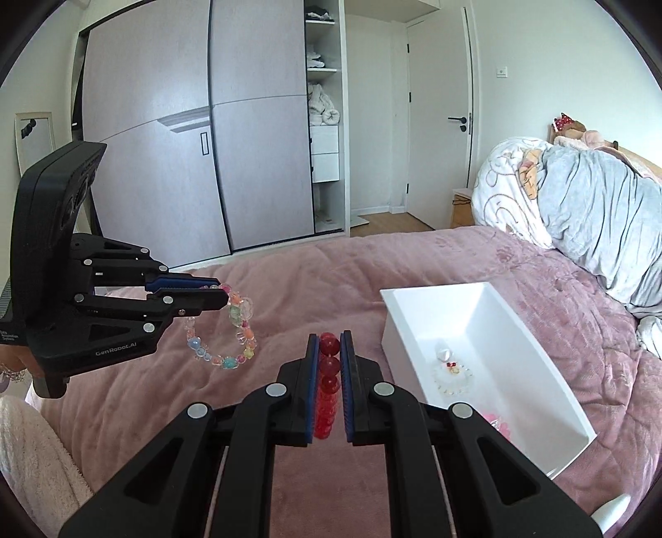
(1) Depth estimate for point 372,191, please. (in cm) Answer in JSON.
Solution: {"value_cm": 241.9}
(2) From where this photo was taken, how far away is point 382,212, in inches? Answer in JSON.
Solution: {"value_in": 100.2}
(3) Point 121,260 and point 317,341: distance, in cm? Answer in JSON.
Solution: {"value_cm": 15.4}
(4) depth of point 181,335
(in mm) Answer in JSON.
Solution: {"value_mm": 361}
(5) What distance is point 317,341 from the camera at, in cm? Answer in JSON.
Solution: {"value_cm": 11.4}
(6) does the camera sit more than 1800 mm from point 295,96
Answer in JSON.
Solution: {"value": false}
